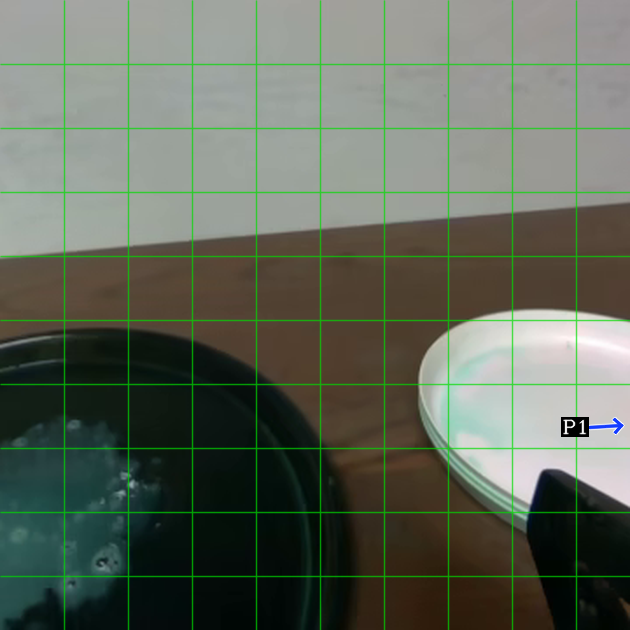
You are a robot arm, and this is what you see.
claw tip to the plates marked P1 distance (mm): 313
